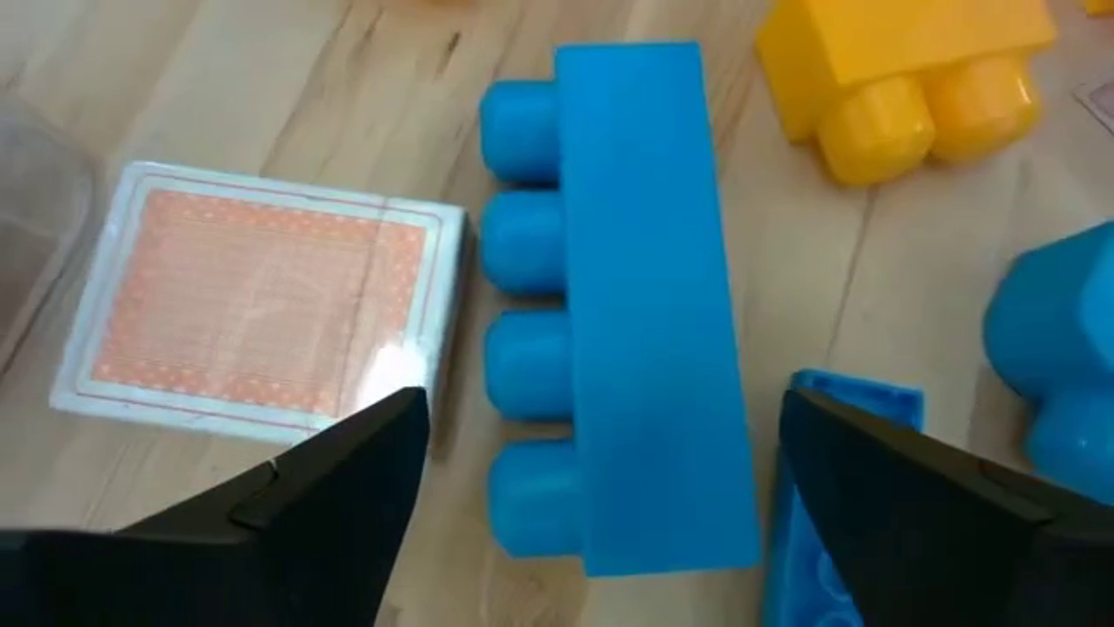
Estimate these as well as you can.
Is the pink-white card at pixel (263, 296) more than 100 millimetres in width? True or false?
False.
Can you tell whether the long blue block at pixel (636, 296) is broader than 130 millimetres? True or false?
False.
How far is the yellow block at pixel (905, 79) from me, looking through this camera in mm? No need to be exact.
148 millimetres.
How long is the pink-white card at pixel (263, 296) from one end to the other in mm? No need to be exact.
92 millimetres.
In the real world, how long is the long blue block at pixel (636, 296) in mm? No need to be exact.
127 millimetres.
